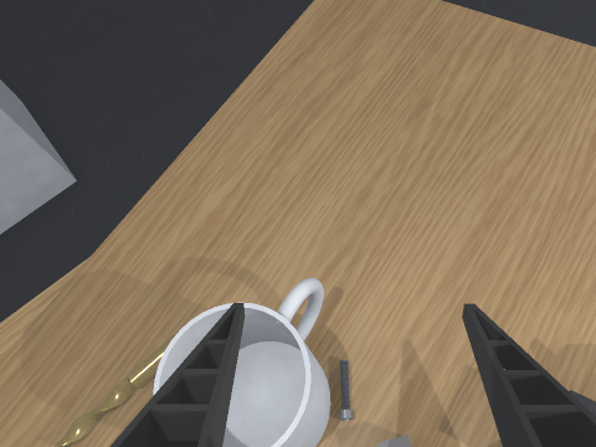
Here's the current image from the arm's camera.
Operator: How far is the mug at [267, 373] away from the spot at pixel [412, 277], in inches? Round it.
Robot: 5 in.
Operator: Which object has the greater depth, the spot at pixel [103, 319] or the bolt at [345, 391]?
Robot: The spot at pixel [103, 319].
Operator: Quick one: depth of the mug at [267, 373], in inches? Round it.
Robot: 14 in.
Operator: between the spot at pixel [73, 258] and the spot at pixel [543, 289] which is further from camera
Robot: The spot at pixel [73, 258].
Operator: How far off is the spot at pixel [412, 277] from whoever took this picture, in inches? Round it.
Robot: 15 in.
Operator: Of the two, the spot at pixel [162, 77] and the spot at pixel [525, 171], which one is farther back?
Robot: The spot at pixel [162, 77].
